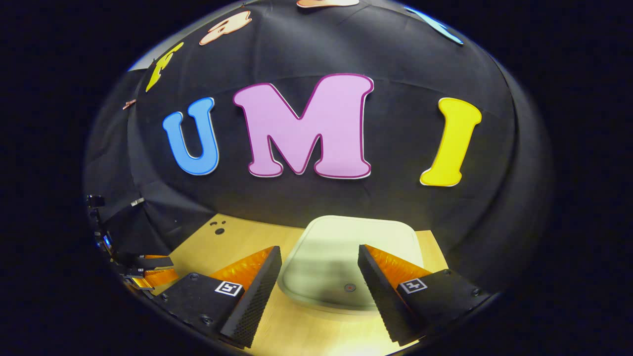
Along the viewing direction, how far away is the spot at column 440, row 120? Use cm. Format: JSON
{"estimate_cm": 26.6}
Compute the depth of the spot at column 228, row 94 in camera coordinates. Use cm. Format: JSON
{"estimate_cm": 31.5}
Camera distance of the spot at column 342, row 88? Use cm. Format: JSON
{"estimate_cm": 28.4}
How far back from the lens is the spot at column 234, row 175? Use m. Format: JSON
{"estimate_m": 0.477}
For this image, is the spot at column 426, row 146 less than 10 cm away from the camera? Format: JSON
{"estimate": false}
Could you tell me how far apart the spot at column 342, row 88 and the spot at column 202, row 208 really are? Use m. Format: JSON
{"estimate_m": 0.888}
